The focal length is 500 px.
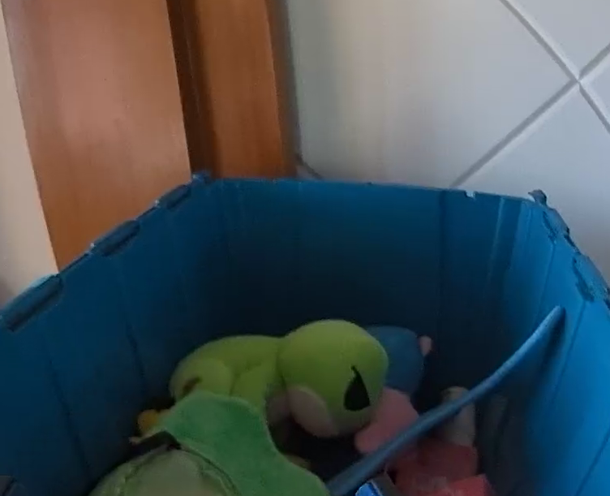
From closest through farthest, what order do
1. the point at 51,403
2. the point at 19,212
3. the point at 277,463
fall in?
the point at 51,403 → the point at 277,463 → the point at 19,212

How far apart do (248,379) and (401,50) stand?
1.700 feet

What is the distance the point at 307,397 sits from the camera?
0.410m

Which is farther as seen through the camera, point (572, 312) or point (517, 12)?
point (517, 12)

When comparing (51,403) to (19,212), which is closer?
(51,403)

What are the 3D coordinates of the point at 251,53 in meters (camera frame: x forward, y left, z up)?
(0.638, 0.061, 0.262)

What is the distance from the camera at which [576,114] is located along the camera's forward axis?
0.642 metres

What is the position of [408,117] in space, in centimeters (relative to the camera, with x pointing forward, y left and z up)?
(71.7, -15.7, 19.4)

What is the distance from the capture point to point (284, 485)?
336 millimetres

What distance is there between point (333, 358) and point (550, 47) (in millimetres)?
552

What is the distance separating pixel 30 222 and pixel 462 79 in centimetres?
95.2

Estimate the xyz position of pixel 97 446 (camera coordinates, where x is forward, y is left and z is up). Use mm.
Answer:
(350, 162, -155)

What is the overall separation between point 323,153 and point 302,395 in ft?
1.481

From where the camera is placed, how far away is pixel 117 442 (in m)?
0.375

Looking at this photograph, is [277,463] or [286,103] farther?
[286,103]

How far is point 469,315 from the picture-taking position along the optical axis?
578 millimetres

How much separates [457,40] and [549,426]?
0.534 metres

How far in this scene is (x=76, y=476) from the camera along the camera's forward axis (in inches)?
12.63

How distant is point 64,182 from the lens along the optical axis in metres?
0.736

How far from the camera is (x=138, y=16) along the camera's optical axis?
0.604 m

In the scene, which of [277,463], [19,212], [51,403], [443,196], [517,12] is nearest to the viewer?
[51,403]

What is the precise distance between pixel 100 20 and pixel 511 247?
600 millimetres

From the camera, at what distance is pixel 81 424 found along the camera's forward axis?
0.334m
